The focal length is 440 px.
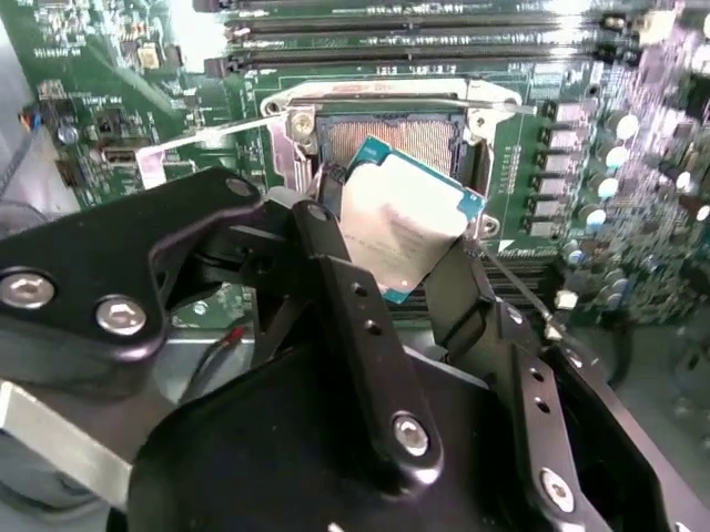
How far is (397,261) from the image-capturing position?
157 millimetres

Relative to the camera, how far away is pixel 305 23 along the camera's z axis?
15.6 cm

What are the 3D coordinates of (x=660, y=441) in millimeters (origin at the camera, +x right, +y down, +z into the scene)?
(129, 75, 182)

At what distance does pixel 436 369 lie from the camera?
3.64 inches

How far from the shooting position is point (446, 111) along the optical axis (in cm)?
17.5

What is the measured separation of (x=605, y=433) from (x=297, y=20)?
0.158m

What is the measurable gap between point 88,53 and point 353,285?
0.152 meters

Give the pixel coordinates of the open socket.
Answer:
(388, 135)

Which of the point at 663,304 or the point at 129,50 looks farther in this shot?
the point at 663,304

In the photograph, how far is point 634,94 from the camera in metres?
0.171

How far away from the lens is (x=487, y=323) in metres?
0.122

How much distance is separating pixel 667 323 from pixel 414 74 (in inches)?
7.65

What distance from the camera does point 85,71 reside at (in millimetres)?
169

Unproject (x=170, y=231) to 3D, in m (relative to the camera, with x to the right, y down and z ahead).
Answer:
(-0.035, -0.006, 0.084)

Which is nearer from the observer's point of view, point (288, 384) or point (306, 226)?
point (288, 384)

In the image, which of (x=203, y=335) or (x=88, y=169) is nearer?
(x=88, y=169)

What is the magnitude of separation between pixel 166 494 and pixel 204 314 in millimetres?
196

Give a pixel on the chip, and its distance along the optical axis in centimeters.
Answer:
[409,211], 14.8 centimeters

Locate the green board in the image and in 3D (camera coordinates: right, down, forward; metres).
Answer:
(105,79), at (-0.098, -0.072, 0.171)

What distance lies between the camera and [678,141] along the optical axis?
18.0cm
